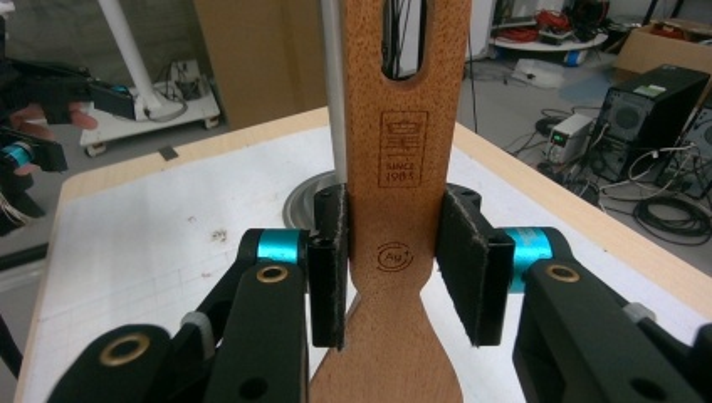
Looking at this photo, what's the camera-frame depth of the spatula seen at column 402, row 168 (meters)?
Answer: about 0.087 m
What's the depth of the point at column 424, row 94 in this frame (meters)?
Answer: about 0.080 m
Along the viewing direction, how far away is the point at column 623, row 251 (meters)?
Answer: about 0.363 m
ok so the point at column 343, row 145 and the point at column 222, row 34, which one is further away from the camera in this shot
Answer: the point at column 222, row 34
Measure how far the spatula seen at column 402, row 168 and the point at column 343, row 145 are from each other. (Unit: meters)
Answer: about 0.283 m
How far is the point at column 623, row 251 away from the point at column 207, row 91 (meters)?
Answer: about 2.202 m
